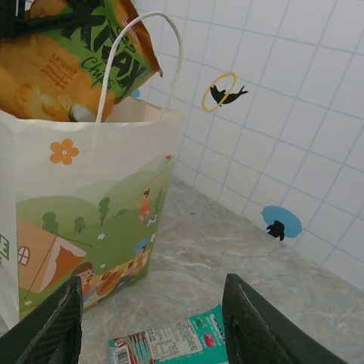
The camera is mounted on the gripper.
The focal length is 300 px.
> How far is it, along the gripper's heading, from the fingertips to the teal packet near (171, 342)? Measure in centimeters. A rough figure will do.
Along where the gripper points, the separation between its tips and the teal packet near (171, 342) is 16 centimeters.
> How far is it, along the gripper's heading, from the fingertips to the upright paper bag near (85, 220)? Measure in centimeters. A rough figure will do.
Along where the gripper points, the separation between its tips and the upright paper bag near (85, 220) is 19 centimeters.
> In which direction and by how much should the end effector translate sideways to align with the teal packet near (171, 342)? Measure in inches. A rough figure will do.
The lateral shift required before the jaws line up with the teal packet near (171, 342) is 1 inch right.
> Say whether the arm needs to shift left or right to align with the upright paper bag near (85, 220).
In the photo, the upright paper bag near (85, 220) is found to the left of the gripper.
